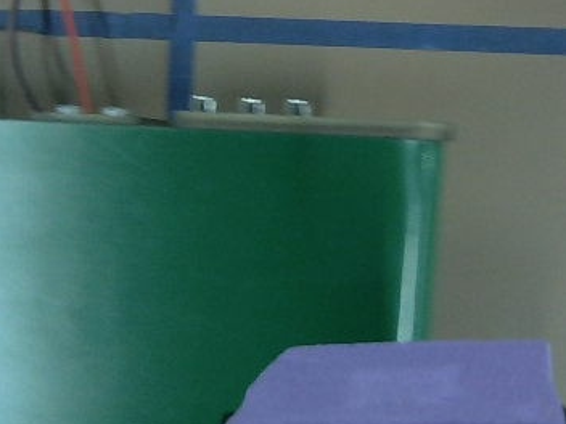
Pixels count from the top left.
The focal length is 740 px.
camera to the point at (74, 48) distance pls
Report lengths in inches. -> ~11.5 inches.
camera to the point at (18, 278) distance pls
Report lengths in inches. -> ~9.1 inches.
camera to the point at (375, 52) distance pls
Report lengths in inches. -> ~10.9 inches.
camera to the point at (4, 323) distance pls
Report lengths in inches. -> ~9.2 inches.
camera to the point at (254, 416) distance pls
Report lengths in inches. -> ~5.4 inches.
